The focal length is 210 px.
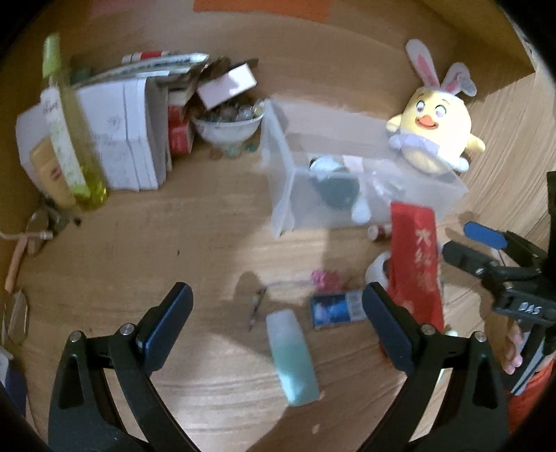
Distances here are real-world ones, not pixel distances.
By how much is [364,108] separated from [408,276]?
0.358 m

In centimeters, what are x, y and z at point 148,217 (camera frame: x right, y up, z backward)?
(-13.7, 0.8, -19.7)

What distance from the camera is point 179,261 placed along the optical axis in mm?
173

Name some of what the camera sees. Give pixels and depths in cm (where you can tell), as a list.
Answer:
- yellow-green bottle [70,139]
- teal tube [294,355]: 12.4 cm
- blue packet [335,309]: 15.6 cm
- red packet [414,264]: 14.8 cm
- clear plastic bin [278,163]

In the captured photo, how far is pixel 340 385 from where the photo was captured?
0.121 m

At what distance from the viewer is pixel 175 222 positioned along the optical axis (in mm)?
199

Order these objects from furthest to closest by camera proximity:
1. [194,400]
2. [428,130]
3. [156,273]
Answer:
1. [428,130]
2. [156,273]
3. [194,400]

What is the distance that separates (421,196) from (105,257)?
0.338 meters

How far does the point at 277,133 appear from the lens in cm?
18.2

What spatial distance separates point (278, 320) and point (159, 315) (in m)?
0.090

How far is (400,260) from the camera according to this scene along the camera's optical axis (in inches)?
5.83

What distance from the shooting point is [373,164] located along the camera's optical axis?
325mm

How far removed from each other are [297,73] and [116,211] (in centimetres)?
33.8

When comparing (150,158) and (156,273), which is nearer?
(156,273)

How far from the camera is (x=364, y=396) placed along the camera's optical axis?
0.374 ft

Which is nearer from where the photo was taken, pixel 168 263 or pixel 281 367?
pixel 281 367

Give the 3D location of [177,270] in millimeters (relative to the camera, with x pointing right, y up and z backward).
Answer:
(-86, -39, -167)

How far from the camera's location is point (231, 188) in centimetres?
24.2
